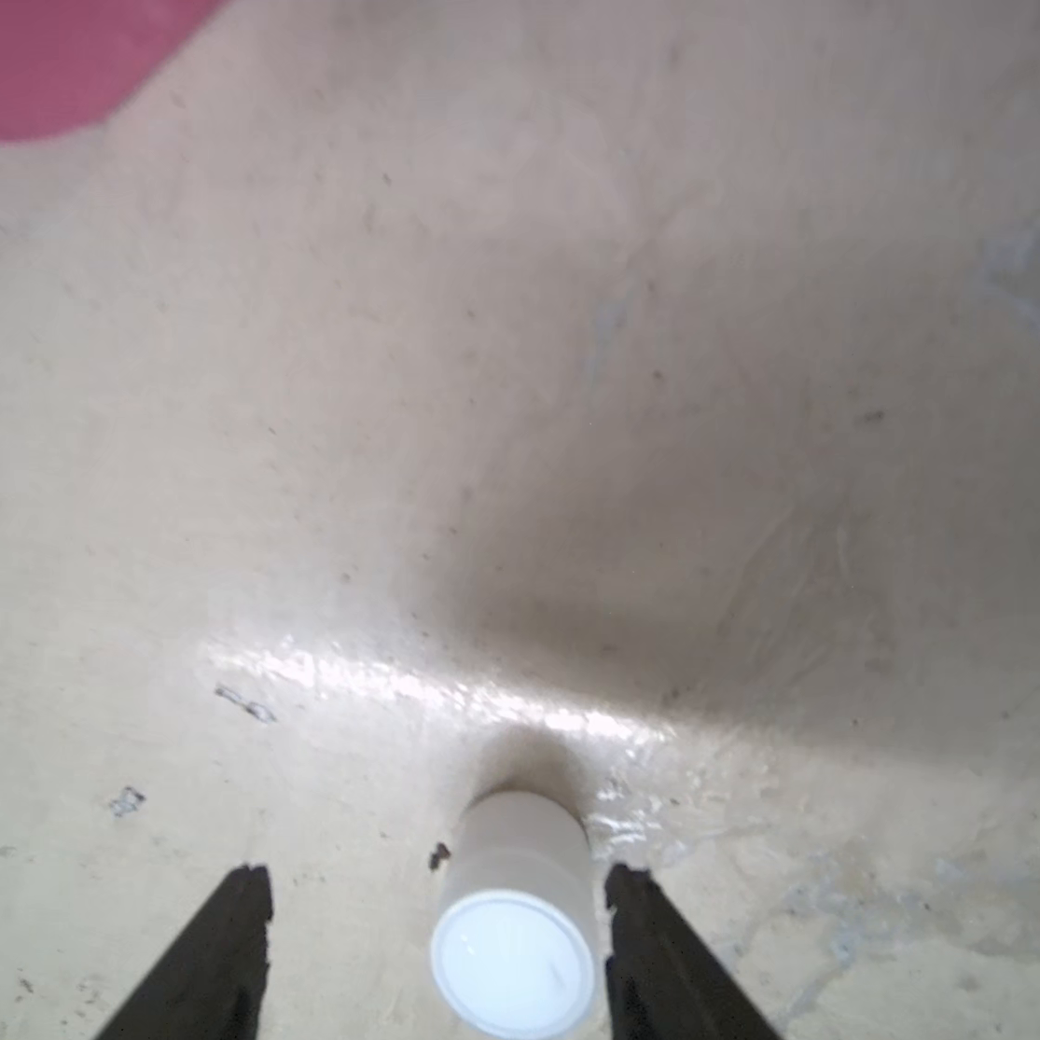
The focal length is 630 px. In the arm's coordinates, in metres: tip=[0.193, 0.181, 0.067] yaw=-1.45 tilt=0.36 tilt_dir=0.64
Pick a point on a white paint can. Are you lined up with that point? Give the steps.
White paint can: pixel (512, 949)
Going straight down, the gripper lands at: (486, 739)
Offset right in the picture ~ 0.009 m
Offset up in the picture ~ -0.026 m
Picture right, in the arm's axes = (cos(yaw), sin(yaw)) = (cos(-1.45), sin(-1.45)) = (0.121, -0.993)
Picture up, in the arm's axes = (-sin(yaw), cos(yaw)) = (0.993, 0.121)
Move = offset right * picture right + offset up * picture up = 0.009 * (0.121, -0.993) + (-0.026) * (0.993, 0.121) = (-0.025, -0.012) m
New position = tip + move = (0.193, 0.181) + (-0.025, -0.012) = (0.168, 0.169) m
Distance to move = sqrt((-0.025)**2 + (-0.012)**2) = 0.028 m
Lined up (within 0.02 m)? 0.028 >= 0.02, so no
